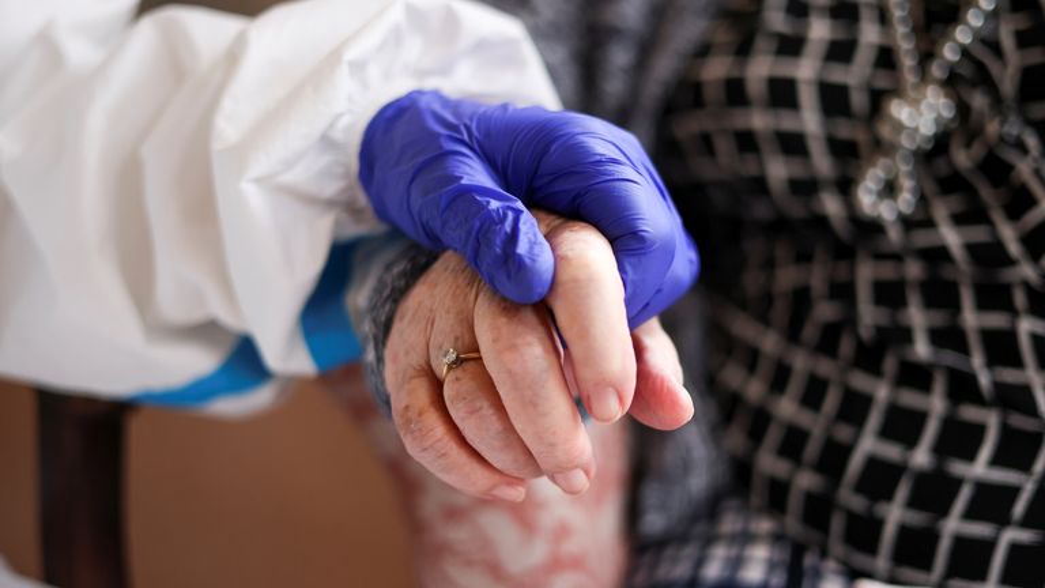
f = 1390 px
Quick one: depth of the blue latex glove @ (517, 173)?
(a) 222.4 centimetres (b) 51.5 centimetres (c) 461.8 centimetres (d) 107.1 centimetres
(b) 51.5 centimetres
